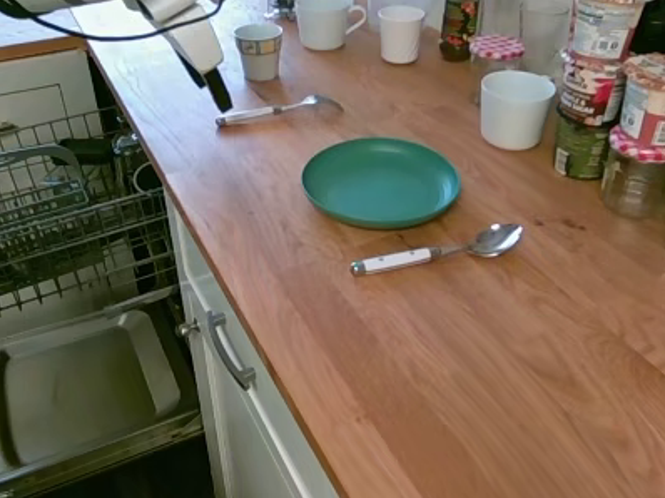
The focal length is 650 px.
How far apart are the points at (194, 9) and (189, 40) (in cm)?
3.7
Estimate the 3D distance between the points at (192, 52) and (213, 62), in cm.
2.9
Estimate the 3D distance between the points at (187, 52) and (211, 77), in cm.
8.1
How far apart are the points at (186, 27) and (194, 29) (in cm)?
1.0
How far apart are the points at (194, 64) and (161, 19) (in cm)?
6.5
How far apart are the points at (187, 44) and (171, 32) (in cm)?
2.3
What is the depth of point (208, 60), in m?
0.784
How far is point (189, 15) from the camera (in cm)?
75.6
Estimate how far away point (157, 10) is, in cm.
73.7
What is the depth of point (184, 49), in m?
0.763
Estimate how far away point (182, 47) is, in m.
0.762
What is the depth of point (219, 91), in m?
0.867
